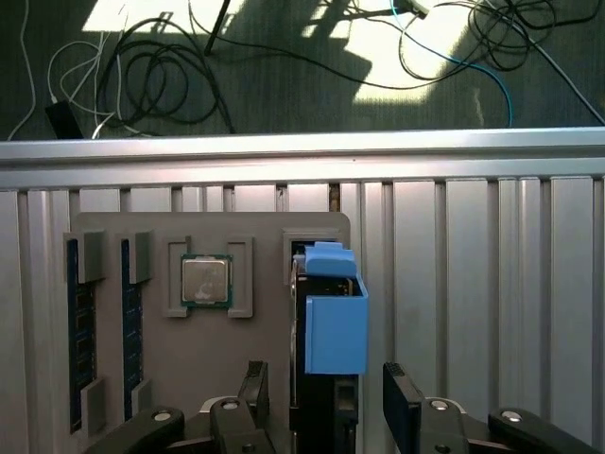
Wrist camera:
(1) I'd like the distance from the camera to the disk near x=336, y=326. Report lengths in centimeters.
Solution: 12.4
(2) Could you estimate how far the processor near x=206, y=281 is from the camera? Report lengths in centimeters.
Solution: 26.4
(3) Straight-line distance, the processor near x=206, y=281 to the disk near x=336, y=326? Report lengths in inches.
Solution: 6.3
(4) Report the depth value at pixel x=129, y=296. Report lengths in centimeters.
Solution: 25.8
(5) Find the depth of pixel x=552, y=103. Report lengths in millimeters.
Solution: 1097
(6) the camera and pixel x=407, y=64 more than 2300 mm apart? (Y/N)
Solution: N
